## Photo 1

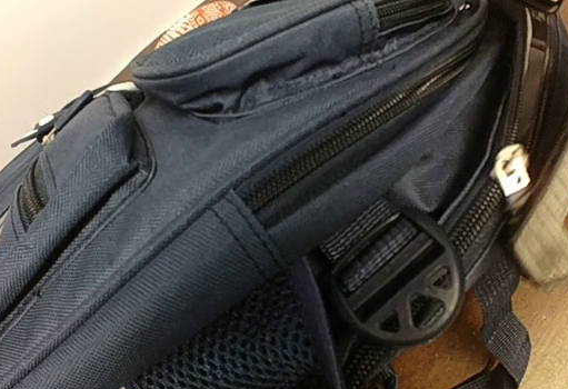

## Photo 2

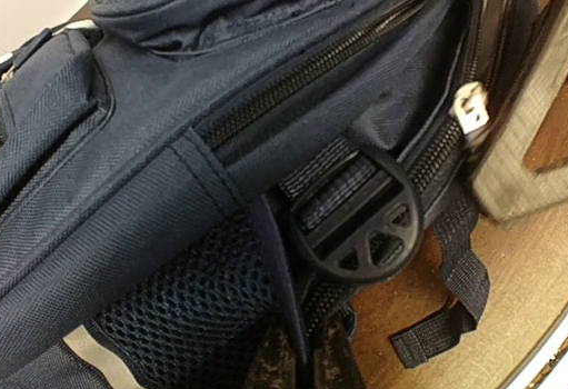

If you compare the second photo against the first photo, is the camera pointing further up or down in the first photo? up
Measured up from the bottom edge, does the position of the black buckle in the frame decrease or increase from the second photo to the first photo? decrease
